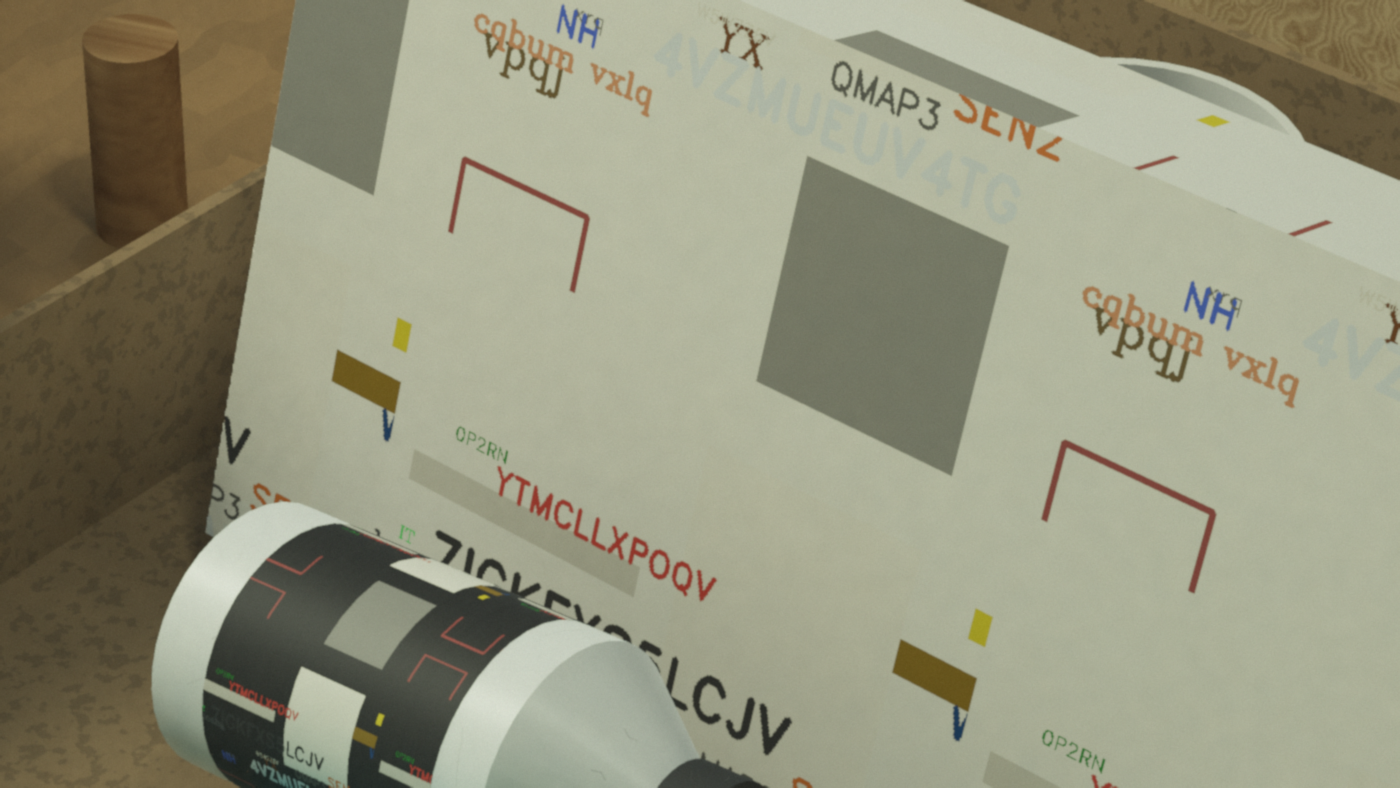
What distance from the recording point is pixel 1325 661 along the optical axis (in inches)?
31.47

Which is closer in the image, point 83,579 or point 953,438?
point 953,438

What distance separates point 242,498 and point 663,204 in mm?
156

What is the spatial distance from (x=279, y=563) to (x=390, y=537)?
104mm

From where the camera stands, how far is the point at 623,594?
2.971 feet

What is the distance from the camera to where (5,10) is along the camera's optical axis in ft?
3.99

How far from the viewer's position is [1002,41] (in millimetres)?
863

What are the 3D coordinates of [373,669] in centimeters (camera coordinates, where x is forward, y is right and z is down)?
(81.8, -6.7, 5.6)

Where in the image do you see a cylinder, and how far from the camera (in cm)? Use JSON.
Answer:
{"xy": [134, 125], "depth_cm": 108.9}

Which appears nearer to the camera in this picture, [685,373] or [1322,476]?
[1322,476]

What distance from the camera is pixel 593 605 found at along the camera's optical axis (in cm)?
91.2

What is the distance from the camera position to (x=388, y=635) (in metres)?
0.82

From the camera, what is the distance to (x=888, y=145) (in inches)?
32.95

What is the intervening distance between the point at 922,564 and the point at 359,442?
0.16 m

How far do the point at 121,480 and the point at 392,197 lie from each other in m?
0.13

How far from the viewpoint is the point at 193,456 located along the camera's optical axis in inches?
40.57

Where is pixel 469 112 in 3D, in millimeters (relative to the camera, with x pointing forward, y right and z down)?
(904, -52, -64)

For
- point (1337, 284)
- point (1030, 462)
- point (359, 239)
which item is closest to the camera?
point (1337, 284)
